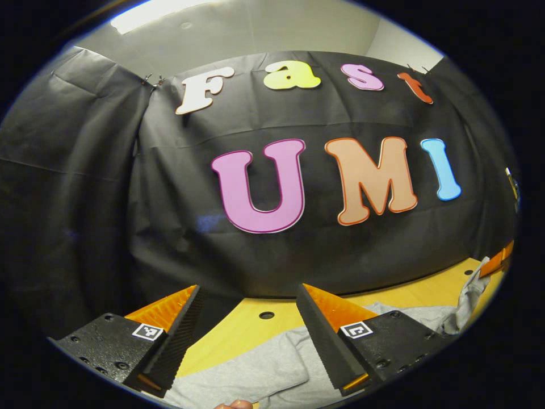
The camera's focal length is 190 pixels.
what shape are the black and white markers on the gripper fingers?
roughly square

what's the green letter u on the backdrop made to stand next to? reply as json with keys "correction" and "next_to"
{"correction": "the u is purple, not green", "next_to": "the letter m"}

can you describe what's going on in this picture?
it's a round fisheye view of a black cloth backdrop with big colourful letters stuck on it. below that there's a light wooden table with some grey fabric on it. two black and orange gripper fingers with small square markers reach in from the bottom.

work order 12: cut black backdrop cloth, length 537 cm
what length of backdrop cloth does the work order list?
the work order lists 537 cm of backdrop cloth.

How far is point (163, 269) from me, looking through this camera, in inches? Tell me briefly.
Its depth is about 22.0 inches.

